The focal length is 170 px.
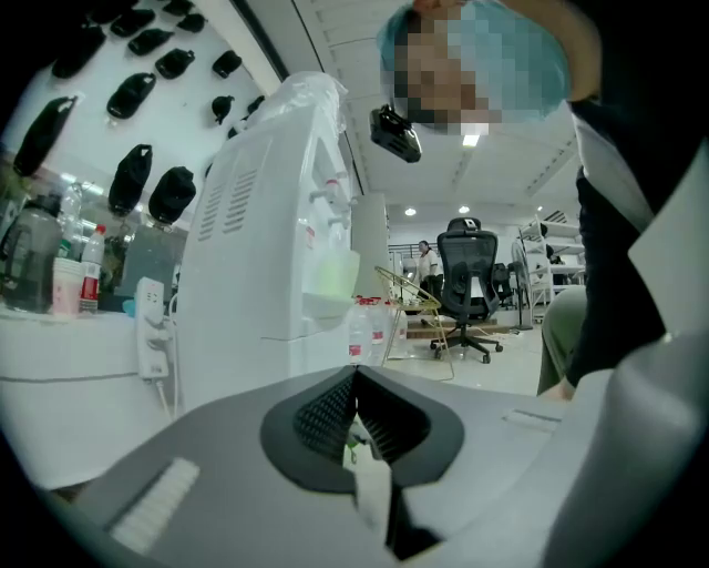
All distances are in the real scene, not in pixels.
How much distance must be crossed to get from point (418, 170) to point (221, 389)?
3726 millimetres

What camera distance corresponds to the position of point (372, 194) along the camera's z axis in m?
1.95

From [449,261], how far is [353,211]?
128.7 cm

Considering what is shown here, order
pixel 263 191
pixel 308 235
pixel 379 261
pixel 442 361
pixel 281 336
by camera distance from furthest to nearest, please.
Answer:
pixel 379 261 > pixel 442 361 > pixel 308 235 > pixel 263 191 > pixel 281 336

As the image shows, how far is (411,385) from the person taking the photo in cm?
7.6

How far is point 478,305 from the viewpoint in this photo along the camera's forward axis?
3.991 ft

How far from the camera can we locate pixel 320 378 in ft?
0.28

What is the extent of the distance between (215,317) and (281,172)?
23.0 centimetres

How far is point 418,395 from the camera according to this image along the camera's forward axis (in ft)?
0.22

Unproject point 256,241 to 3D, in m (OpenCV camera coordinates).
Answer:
(-0.126, -0.055, 0.195)

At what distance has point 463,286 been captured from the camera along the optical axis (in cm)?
125.9

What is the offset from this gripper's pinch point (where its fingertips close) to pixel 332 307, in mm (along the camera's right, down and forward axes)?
(-41, -15, 150)

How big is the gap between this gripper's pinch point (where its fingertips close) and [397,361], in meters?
1.30

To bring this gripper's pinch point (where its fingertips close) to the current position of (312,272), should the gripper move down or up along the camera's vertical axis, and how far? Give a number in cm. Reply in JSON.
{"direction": "up", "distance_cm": 7.4}

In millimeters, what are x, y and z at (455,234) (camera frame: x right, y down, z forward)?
(801, -385, 1166)

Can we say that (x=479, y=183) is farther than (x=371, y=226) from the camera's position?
Yes

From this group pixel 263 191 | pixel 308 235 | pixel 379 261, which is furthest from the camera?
pixel 379 261

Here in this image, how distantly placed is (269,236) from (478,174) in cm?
412.4

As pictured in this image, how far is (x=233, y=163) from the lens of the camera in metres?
0.24

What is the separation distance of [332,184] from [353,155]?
2683 millimetres

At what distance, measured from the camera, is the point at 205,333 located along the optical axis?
0.20m

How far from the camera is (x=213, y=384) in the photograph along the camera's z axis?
0.601 feet

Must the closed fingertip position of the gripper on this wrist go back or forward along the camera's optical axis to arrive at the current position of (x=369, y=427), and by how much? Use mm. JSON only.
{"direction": "back", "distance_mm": 24}

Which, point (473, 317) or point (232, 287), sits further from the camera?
point (473, 317)

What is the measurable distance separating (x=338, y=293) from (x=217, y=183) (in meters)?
0.33

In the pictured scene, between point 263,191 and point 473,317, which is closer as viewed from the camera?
point 263,191

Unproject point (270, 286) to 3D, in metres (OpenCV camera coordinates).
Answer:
(-0.095, 0.004, 0.180)
